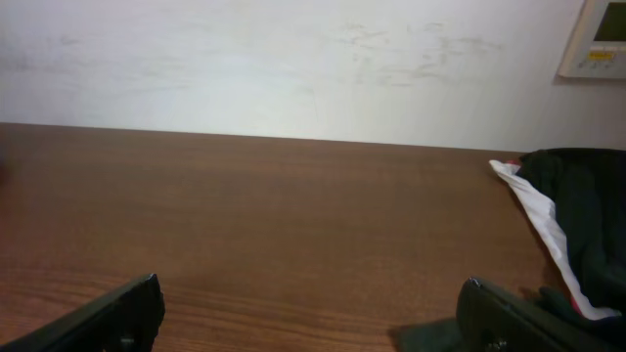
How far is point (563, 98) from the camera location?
21.48 inches

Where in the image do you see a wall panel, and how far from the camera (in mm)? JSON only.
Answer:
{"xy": [598, 39], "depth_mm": 486}

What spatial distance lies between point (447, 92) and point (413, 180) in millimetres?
187

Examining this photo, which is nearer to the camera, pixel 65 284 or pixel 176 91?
pixel 65 284

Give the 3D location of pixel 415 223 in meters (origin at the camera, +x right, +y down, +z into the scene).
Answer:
(0.135, 0.062, 0.407)

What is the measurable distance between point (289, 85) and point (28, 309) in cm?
47.2

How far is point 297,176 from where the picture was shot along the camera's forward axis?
0.51m

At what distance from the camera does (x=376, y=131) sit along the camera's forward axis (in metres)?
0.61

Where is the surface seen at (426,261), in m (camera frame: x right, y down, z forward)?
(0.128, 0.095, 0.347)

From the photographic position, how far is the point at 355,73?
567 millimetres

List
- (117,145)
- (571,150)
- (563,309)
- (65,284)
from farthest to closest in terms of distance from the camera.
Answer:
(117,145)
(571,150)
(65,284)
(563,309)

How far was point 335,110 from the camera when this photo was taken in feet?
1.98

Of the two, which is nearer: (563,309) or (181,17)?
(563,309)

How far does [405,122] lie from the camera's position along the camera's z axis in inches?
23.60

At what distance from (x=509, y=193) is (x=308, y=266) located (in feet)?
1.10

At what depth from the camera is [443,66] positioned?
0.54 metres

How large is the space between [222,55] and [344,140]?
0.28m

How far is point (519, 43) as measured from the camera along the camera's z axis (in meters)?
0.51
